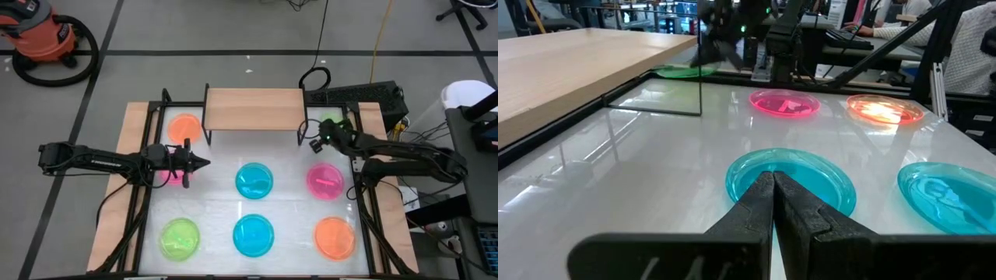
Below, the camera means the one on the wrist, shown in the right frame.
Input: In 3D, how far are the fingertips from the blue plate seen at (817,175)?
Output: approx. 23.7 cm
